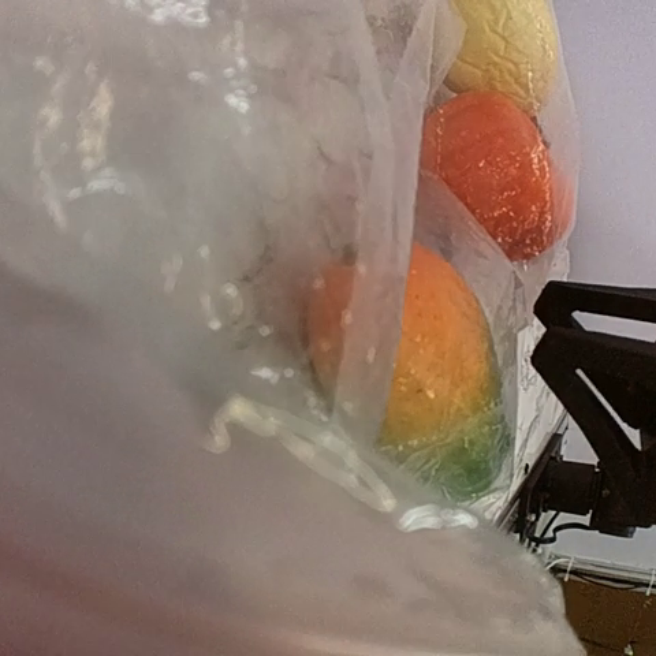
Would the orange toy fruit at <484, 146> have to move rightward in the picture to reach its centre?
no
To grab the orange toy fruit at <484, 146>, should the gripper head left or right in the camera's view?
right
